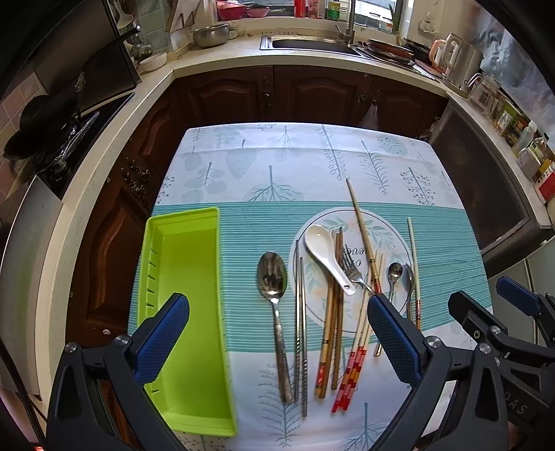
Is it the spot at (236, 296) or the spot at (436, 149) that's farther from the camera?
A) the spot at (436, 149)
B) the spot at (236, 296)
Answer: A
What's the distance from my viewpoint to the spot at (225, 244)?
A) 0.081 meters
B) 0.315 meters
C) 0.159 meters
Answer: B
The spot at (350, 345) is how far from the camera?
A) 0.244 meters
B) 0.143 meters
Answer: A
